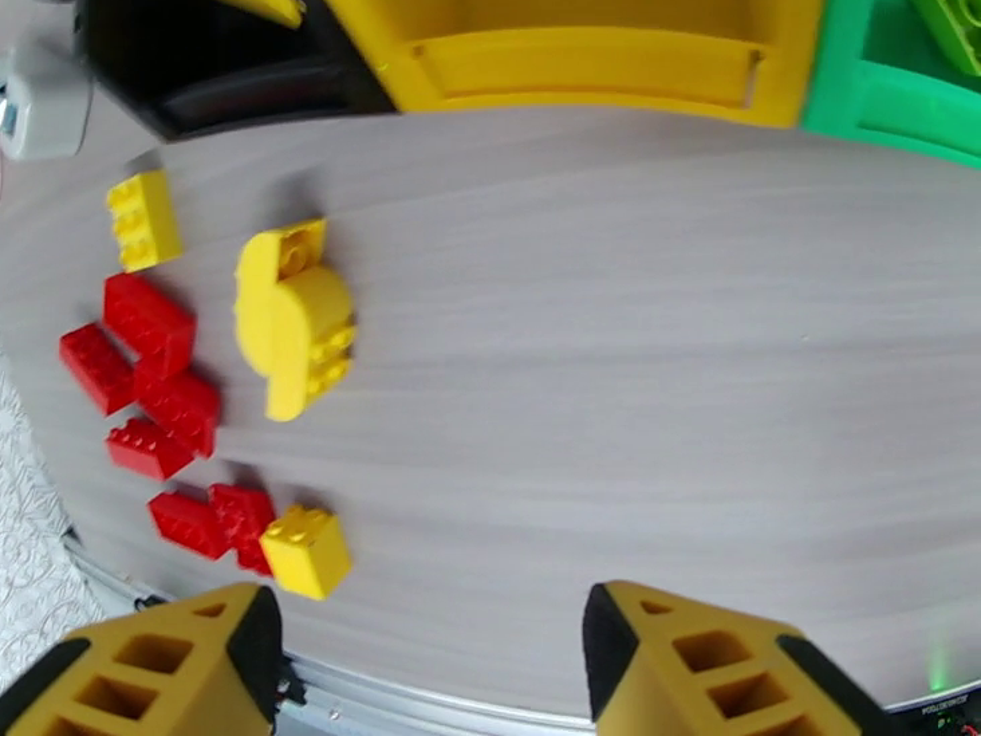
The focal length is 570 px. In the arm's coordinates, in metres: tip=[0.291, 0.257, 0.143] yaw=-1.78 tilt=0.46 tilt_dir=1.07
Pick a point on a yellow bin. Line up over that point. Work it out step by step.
Yellow bin: at (670, 15)
Spot straight below the gripper: (602, 355)
Gap right in the picture ≈ 0.020 m
Gap up in the picture ≈ 0.121 m
Picture right, in the arm's axes = (cos(yaw), sin(yaw)) = (cos(-1.78), sin(-1.78)) = (-0.208, -0.978)
Picture up, in the arm's axes = (-sin(yaw), cos(yaw)) = (0.978, -0.208)
Move = gap right × picture right + gap up × picture up = 0.020 × (-0.208, -0.978) + 0.121 × (0.978, -0.208) = (0.114, -0.045) m
New position = tip + move = (0.291, 0.257) + (0.114, -0.045) = (0.405, 0.212) m
Length of the move = √(0.114² + (-0.045)²) = 0.123 m
Already lined up (within 0.02 m)? 0.123 ≥ 0.02, so no
